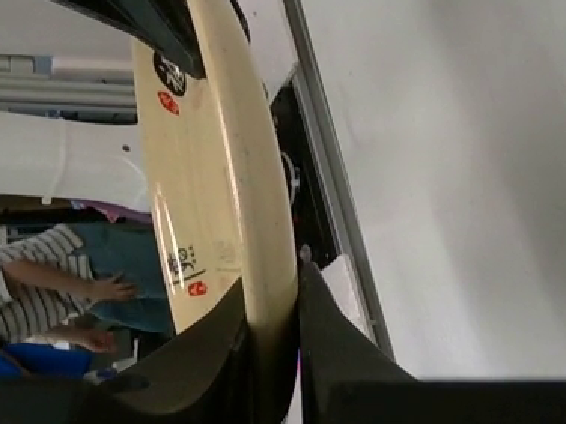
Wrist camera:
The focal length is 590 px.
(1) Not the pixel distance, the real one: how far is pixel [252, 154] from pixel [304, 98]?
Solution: 48.6 cm
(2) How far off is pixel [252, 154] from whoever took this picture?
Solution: 10.5 cm
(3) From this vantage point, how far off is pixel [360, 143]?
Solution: 49.8 cm
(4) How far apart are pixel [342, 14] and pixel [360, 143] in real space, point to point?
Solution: 12.1 cm
